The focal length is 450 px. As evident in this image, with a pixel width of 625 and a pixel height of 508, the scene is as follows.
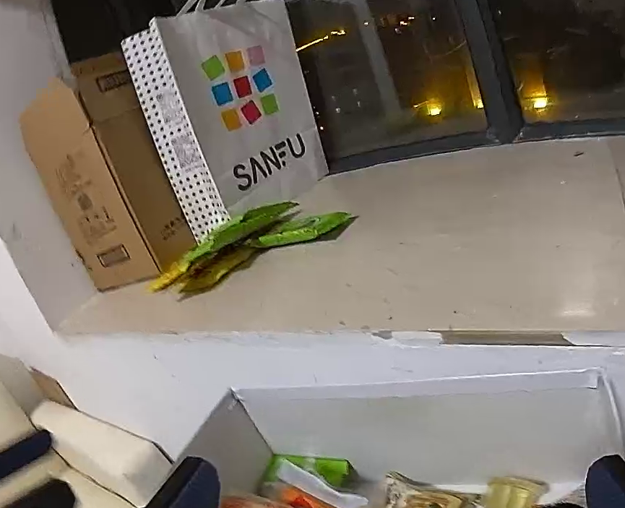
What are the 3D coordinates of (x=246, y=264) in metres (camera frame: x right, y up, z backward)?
(-0.089, -0.013, -0.590)

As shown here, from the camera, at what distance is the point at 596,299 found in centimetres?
25.9

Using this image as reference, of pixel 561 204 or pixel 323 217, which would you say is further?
pixel 323 217

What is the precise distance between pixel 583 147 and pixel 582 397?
19.34 inches

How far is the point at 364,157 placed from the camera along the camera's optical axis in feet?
2.934

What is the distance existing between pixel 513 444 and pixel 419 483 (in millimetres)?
94

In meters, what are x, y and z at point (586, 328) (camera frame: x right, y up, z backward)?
(0.171, -0.042, -0.239)

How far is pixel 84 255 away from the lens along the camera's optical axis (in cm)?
79.9

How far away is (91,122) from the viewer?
0.623 m

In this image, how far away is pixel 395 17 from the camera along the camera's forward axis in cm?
73.4

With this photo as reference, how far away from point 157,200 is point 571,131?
700mm

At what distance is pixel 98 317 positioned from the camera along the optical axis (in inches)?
27.22

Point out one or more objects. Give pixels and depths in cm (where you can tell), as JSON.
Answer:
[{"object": "window ledge", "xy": [479, 254]}, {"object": "paper bag", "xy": [233, 102], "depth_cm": 73.8}]

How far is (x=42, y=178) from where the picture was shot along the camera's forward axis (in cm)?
74.1

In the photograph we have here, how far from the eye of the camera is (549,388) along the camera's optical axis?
0.233m

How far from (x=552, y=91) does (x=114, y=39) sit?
39.18 inches

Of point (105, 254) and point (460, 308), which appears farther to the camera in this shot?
point (105, 254)

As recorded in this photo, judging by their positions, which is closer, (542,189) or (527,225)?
(527,225)
